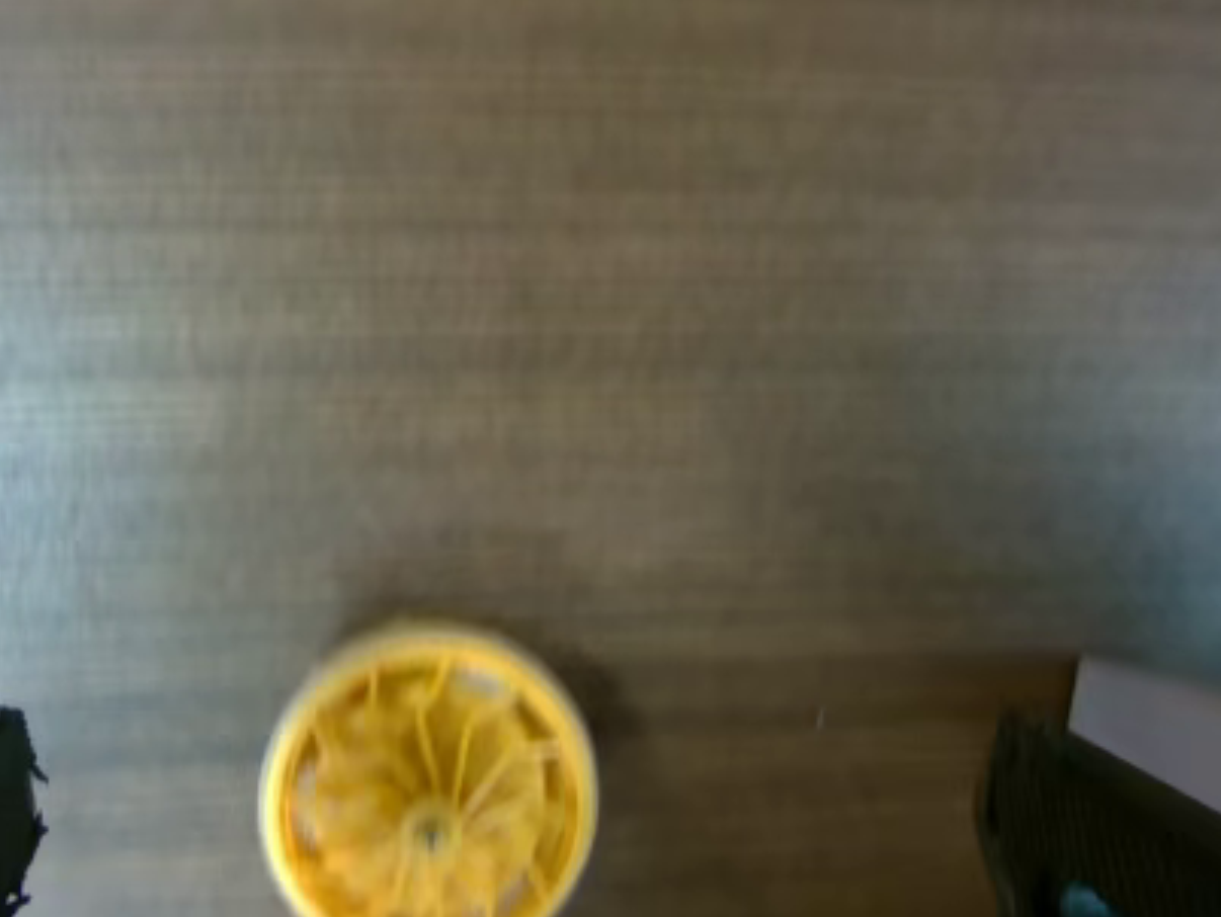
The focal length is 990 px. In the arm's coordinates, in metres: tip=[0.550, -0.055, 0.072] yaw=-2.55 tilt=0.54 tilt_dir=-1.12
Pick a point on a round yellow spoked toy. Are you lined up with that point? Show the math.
Round yellow spoked toy: at (432, 772)
Spot straight below the gripper: (474, 659)
Error right in the image ~ -0.007 m
Error up in the image ~ -0.017 m
Image right, in the arm's axes = (cos(yaw), sin(yaw)) = (cos(-2.55), sin(-2.55)) = (-0.830, -0.558)
Image up, in the arm's axes = (-sin(yaw), cos(yaw)) = (0.558, -0.830)
Move = error right * image right + error up * image up = -0.007 * (-0.830, -0.558) + (-0.017) * (0.558, -0.830) = (-0.004, 0.018) m
New position = tip + move = (0.550, -0.055) + (-0.004, 0.018) = (0.546, -0.037) m
Distance to move = sqrt((-0.004)**2 + 0.018**2) = 0.018 m
Lined up (within 0.02 m)? 0.018 < 0.02, so yes
